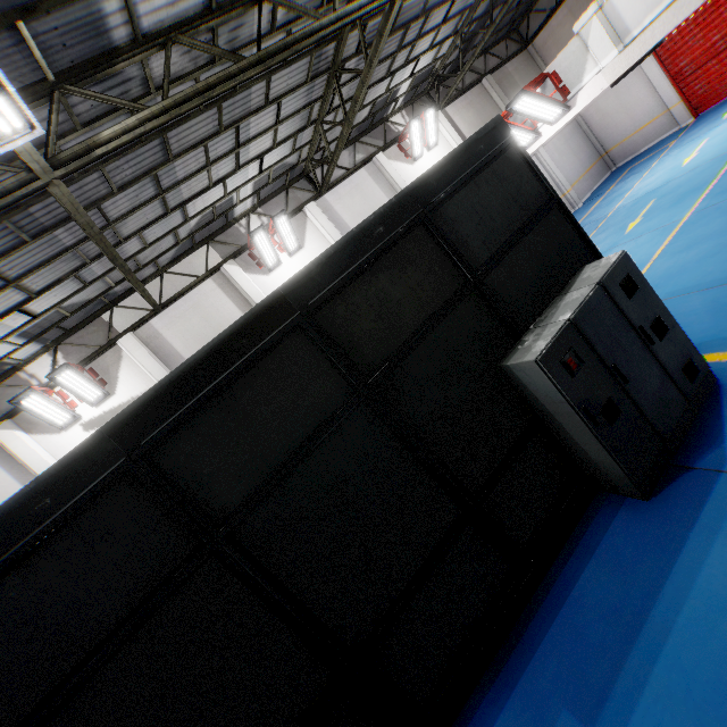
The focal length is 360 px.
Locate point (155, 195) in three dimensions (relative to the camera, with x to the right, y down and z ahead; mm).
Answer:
(-5174, -4159, 9023)

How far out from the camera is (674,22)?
7438 millimetres

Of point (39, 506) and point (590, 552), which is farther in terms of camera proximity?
point (590, 552)

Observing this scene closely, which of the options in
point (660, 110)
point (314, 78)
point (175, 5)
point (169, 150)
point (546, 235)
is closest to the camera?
point (546, 235)

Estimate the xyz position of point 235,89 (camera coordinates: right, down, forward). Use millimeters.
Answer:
(-2803, -6017, 7973)

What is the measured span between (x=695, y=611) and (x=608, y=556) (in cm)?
90

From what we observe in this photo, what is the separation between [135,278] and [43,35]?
202 inches

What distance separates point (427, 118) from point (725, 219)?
11748 mm

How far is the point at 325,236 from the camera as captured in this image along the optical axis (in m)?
14.4

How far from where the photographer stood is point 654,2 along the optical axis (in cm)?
751

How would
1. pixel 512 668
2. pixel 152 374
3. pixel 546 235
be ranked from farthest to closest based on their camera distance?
1. pixel 152 374
2. pixel 546 235
3. pixel 512 668

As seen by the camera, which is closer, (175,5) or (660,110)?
(175,5)

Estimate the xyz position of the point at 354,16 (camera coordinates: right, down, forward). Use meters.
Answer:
(-0.16, -6.66, 6.98)

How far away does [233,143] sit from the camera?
9625mm

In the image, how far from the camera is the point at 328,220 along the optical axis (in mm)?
14289

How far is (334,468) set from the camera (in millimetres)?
3736

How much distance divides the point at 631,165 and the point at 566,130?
3.84 m

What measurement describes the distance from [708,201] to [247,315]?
11.8 metres

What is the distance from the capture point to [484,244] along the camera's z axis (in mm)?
4684

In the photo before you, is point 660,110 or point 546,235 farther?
point 660,110

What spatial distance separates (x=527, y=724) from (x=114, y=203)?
11.1 metres

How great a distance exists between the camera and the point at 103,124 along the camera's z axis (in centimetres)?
643

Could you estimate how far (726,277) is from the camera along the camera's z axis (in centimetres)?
633
